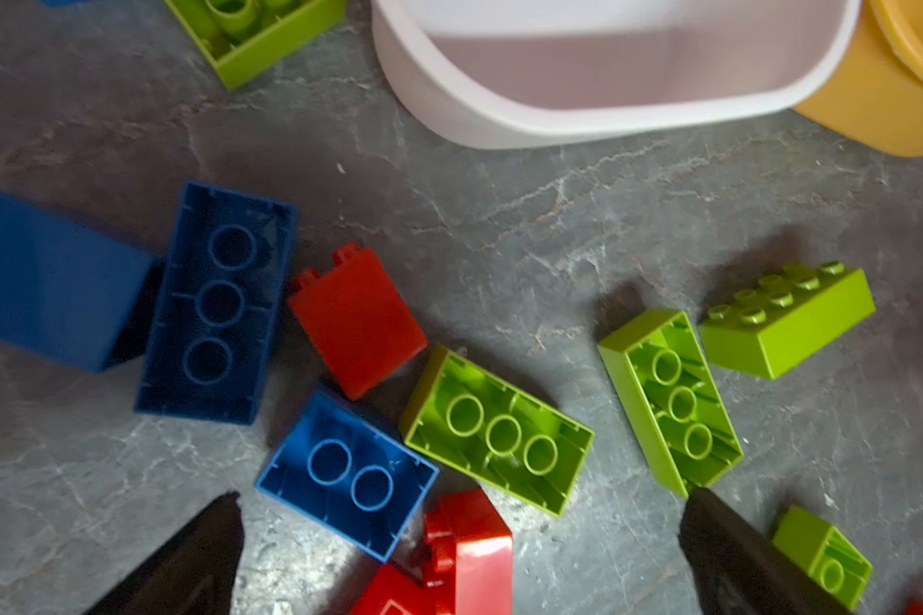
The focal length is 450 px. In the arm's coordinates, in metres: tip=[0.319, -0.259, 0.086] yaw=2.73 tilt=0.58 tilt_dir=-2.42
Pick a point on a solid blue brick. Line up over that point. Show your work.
Solid blue brick: pixel (351, 478)
Going straight down, the gripper lands at: (414, 438)
Offset right in the picture: about -0.020 m
Offset up in the picture: about -0.012 m
Picture right, in the arm's axes = (cos(yaw), sin(yaw)) = (cos(2.73), sin(2.73)) = (-0.916, 0.400)
Picture up, in the arm's axes = (-sin(yaw), cos(yaw)) = (-0.400, -0.916)
Move = offset right * picture right + offset up * picture up = -0.020 * (-0.916, 0.400) + (-0.012) * (-0.400, -0.916) = (0.023, 0.003) m
Goal = tip + move = (0.319, -0.259) + (0.023, 0.003) = (0.342, -0.256) m
Length of the move = sqrt(0.023^2 + 0.003^2) = 0.023 m
Lined up before moving (within 0.02 m)? 0.023 >= 0.02, so no
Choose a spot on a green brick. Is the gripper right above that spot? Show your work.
Green brick: pixel (654, 360)
Going straight down, the gripper lands at: (414, 438)
Offset right in the picture: about 0.094 m
Offset up in the picture: about 0.019 m
Picture right, in the arm's axes = (cos(yaw), sin(yaw)) = (cos(2.73), sin(2.73)) = (-0.916, 0.400)
Picture up, in the arm's axes = (-sin(yaw), cos(yaw)) = (-0.400, -0.916)
Move = offset right * picture right + offset up * picture up = 0.094 * (-0.916, 0.400) + 0.019 * (-0.400, -0.916) = (-0.094, 0.020) m
Goal = tip + move = (0.319, -0.259) + (-0.094, 0.020) = (0.225, -0.239) m
Length of the move = sqrt((-0.094)^2 + 0.020^2) = 0.096 m
Lined up (within 0.02 m)? 0.096 >= 0.02, so no
